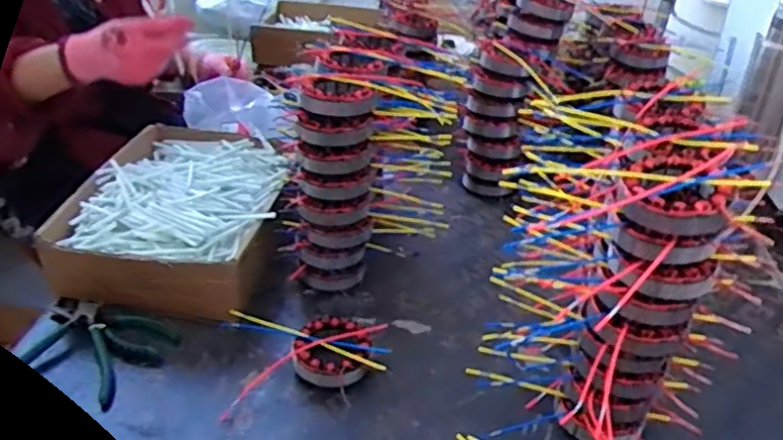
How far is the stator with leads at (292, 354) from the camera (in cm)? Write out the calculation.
Edge pixels: (218, 420), (388, 325)
Physical span ~ 21.8 cm
Apparent span = sqrt((388 - 218)**2 + (420 - 325)**2) = 195 px
Focal length ~ 660 px
Depth = focal length * physical span / apparent span = 660 * 21.8 / 195 = 73.8 cm
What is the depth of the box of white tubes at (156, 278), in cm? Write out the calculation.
Edge pixels: (35, 233), (274, 235)
Physical span ~ 32.8 cm
Apparent span = sqrt((274 - 35)**2 + (235 - 233)**2) = 239 px
Depth = focal length * physical span / apparent span = 660 * 32.8 / 239 = 90.6 cm
